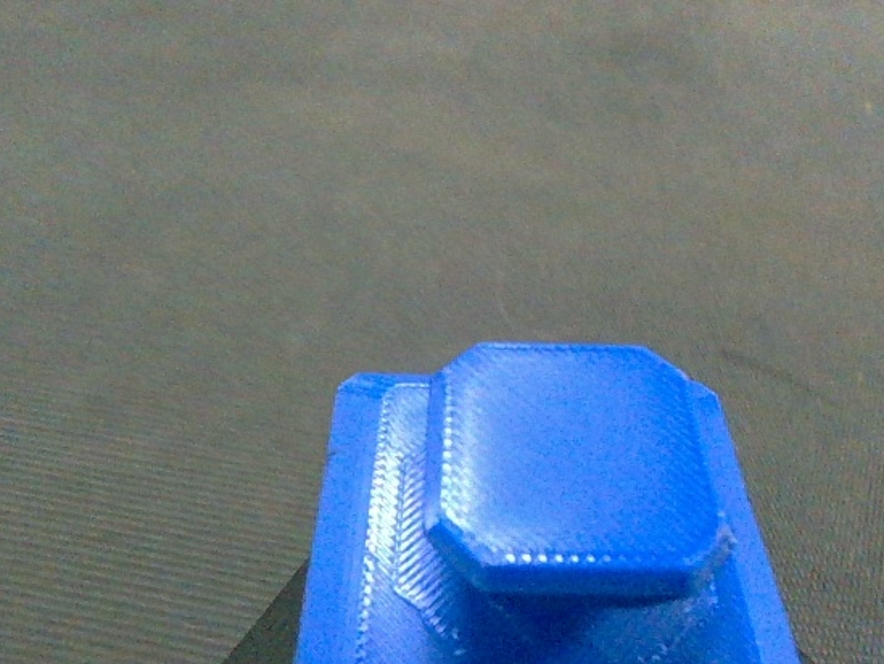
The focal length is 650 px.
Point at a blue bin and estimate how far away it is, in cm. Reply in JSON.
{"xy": [479, 619], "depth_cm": 5.8}
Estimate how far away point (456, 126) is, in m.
0.352
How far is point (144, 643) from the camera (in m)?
0.156
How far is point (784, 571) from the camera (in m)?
0.174
